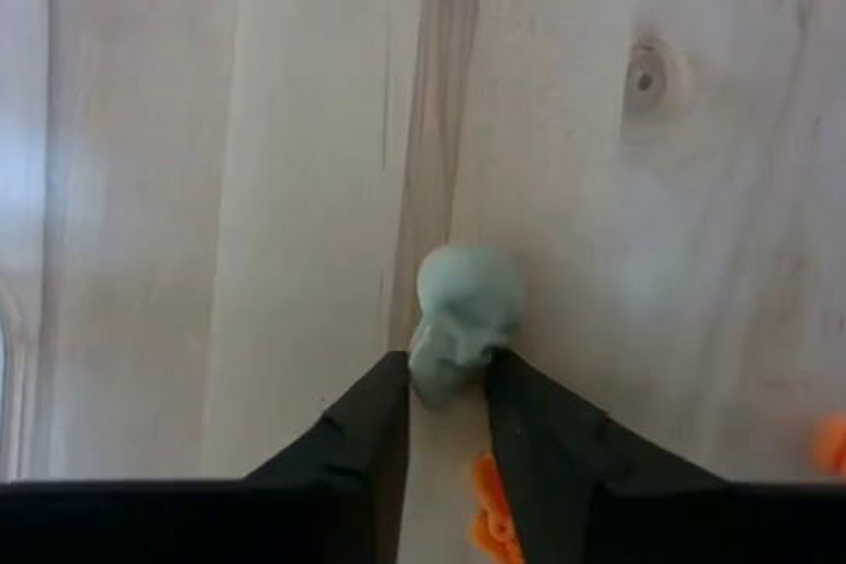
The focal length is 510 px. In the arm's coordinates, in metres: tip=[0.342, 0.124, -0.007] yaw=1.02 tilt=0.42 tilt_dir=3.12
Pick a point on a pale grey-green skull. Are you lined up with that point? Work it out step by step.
Pale grey-green skull: pixel (458, 314)
Going straight down, the gripper lands at: (450, 375)
Offset right in the picture ≈ 0.003 m
Offset up in the picture ≈ 0.014 m
Picture right, in the arm's axes = (cos(yaw), sin(yaw)) = (cos(1.02), sin(1.02)) = (0.523, 0.852)
Picture up, in the arm's axes = (-sin(yaw), cos(yaw)) = (-0.852, 0.523)
Move = offset right × picture right + offset up × picture up = 0.003 × (0.523, 0.852) + 0.014 × (-0.852, 0.523) = (-0.010, 0.010) m
New position = tip + move = (0.342, 0.124) + (-0.010, 0.010) = (0.332, 0.134) m
Length of the move = √((-0.010)² + 0.010²) = 0.014 m
Lined up (within 0.02 m)? 0.014 < 0.02, so yes
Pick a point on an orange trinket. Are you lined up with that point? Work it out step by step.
Orange trinket: pixel (486, 509)
Going straight down, the gripper lands at: (450, 375)
Offset right in the picture ≈ 0.007 m
Offset up in the picture ≈ -0.029 m
Picture right, in the arm's axes = (cos(yaw), sin(yaw)) = (cos(1.02), sin(1.02)) = (0.523, 0.852)
Picture up, in the arm's axes = (-sin(yaw), cos(yaw)) = (-0.852, 0.523)
Move = offset right × picture right + offset up × picture up = 0.007 × (0.523, 0.852) + (-0.029) × (-0.852, 0.523) = (0.028, -0.009) m
New position = tip + move = (0.342, 0.124) + (0.028, -0.009) = (0.370, 0.115) m
Length of the move = √(0.028² + (-0.009)²) = 0.029 m
Lined up (within 0.02 m)? 0.029 ≥ 0.02, so no
